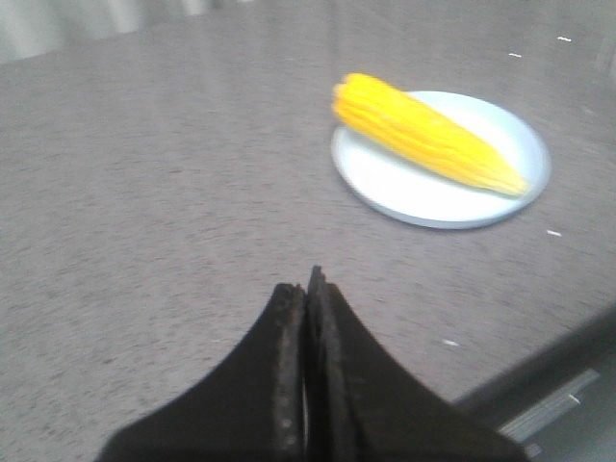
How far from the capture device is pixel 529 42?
58.2cm

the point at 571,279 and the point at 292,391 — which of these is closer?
the point at 292,391

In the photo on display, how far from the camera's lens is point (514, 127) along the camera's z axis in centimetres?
44.9

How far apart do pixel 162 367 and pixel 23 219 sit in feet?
0.70

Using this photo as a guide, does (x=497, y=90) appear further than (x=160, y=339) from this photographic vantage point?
Yes

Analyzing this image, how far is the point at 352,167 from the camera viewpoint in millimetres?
427

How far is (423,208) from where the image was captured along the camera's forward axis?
0.39 metres

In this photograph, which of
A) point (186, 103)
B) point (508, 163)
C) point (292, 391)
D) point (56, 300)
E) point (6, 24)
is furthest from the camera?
point (6, 24)

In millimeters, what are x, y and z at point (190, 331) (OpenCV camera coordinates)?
(-83, 85, 331)

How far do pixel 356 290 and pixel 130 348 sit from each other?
162 mm

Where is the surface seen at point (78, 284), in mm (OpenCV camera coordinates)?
(-179, 58, 369)

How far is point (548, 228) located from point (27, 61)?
0.67 m

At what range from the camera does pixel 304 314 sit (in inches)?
4.37

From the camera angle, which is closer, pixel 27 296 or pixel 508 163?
pixel 27 296

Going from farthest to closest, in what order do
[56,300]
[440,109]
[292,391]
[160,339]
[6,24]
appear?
[6,24], [440,109], [56,300], [160,339], [292,391]

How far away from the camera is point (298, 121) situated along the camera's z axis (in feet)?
1.65

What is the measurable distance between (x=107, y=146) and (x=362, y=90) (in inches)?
10.63

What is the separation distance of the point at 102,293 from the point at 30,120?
0.946ft

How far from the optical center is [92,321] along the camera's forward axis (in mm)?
343

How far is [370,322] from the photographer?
12.82 inches

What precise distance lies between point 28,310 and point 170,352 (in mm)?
122

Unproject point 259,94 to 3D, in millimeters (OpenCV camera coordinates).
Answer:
(-57, -133, 547)

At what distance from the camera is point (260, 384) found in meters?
0.07
